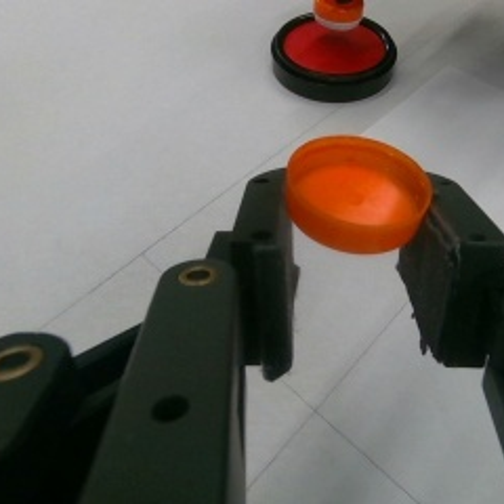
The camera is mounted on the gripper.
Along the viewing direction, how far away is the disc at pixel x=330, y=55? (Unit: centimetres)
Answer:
About 24.5 centimetres.
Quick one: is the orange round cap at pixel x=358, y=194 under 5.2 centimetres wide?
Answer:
yes
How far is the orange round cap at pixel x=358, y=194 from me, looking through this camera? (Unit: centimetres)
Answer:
I'd say 10.5 centimetres.
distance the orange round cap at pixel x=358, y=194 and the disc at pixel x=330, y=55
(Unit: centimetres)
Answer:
I'd say 16.7 centimetres.
